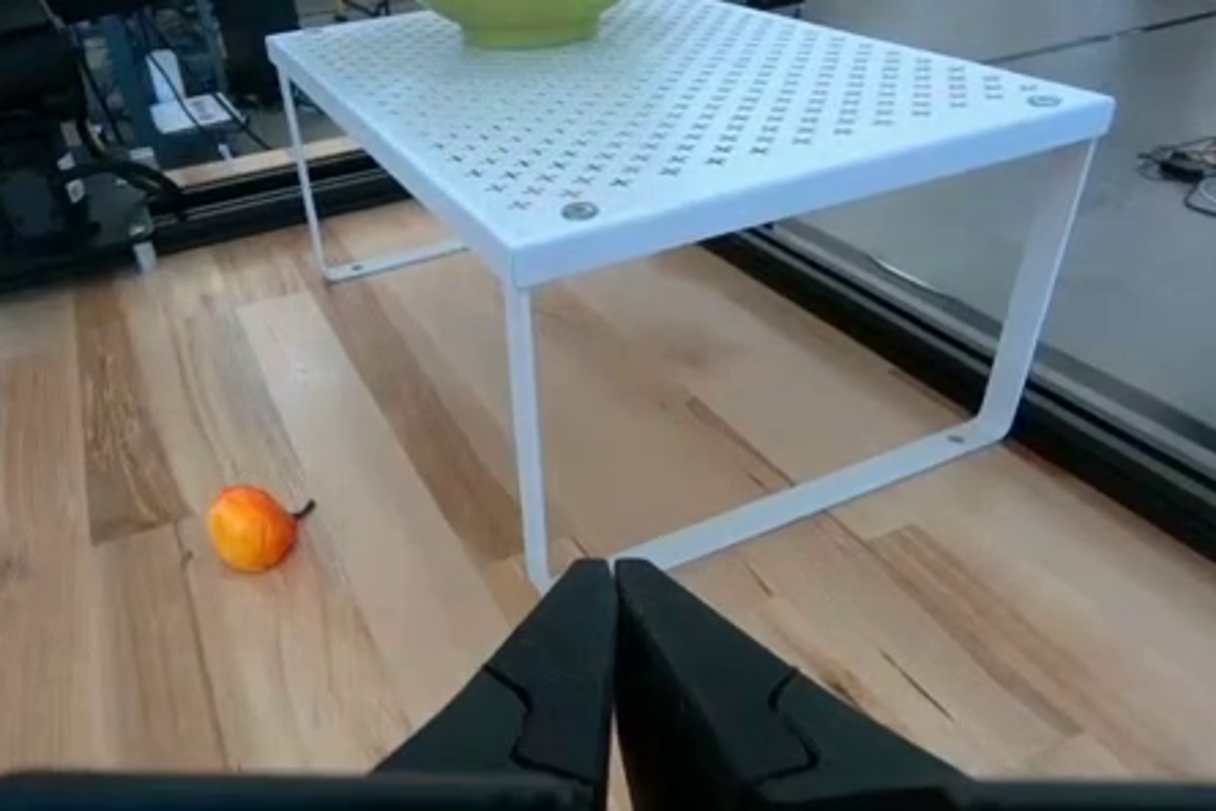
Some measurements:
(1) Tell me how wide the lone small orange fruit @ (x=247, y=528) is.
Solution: 32 mm
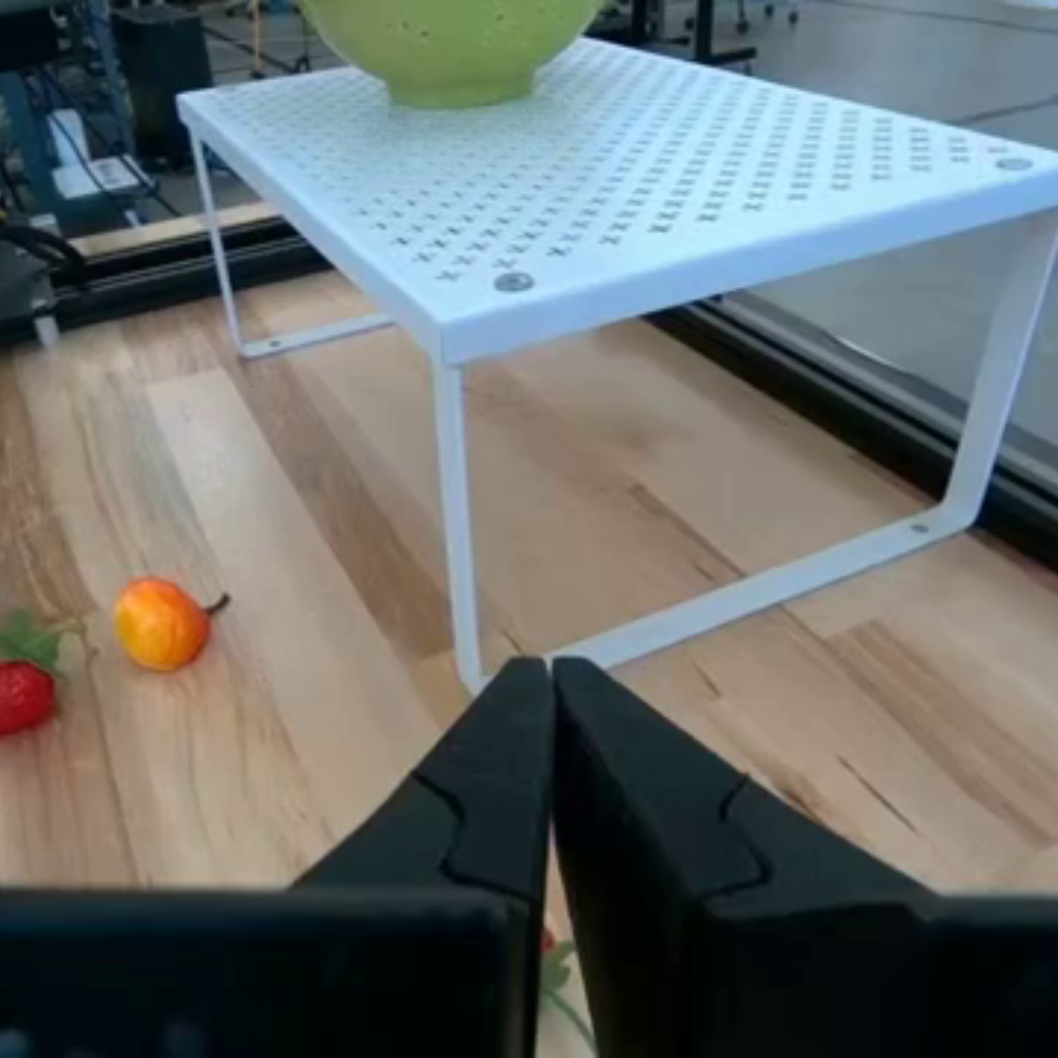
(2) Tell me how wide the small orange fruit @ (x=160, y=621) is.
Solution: 33 mm
